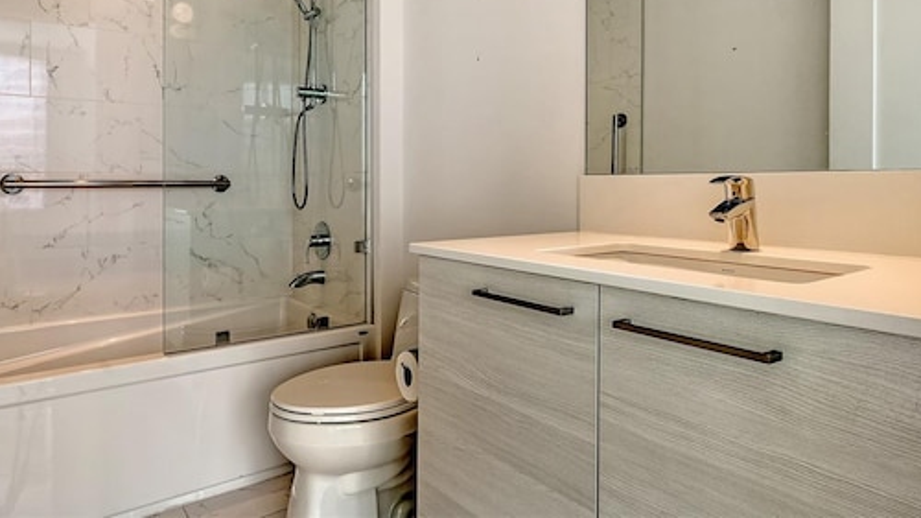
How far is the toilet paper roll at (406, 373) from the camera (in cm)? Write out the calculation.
Edges: (408, 350), (408, 401)
Actual span ≈ 13.8 cm
Apparent span = 401 − 350 = 51 px
Focal length ≈ 580 px
Depth = focal length × actual span ÷ apparent span = 580 × 13.8 ÷ 51 = 156.9 cm
